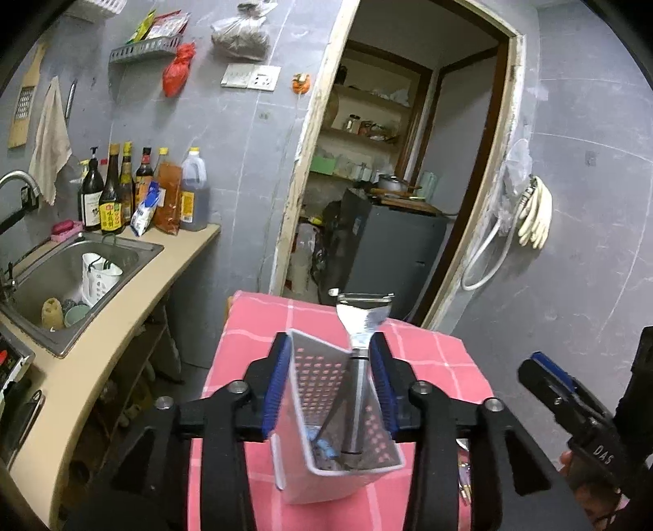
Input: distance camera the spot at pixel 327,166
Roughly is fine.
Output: 1.7m
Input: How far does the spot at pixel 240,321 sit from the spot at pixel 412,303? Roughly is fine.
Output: 1.3m
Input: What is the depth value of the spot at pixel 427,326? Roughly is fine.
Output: 1.1m
